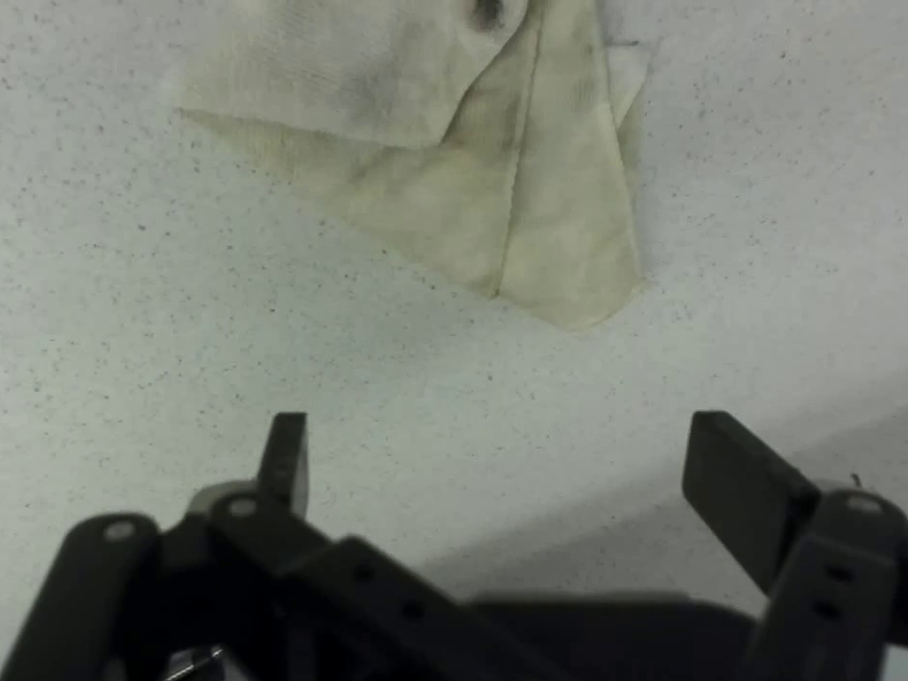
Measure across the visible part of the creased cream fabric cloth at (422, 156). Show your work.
Real size ≈ 15.6 cm
Edge pixels: (244, 150), (624, 164)
Size in the image = √((624 − 244)² + (164 − 150)²) = 380 px
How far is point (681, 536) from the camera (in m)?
0.539
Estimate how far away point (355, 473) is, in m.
0.401
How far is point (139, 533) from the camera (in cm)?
10.7
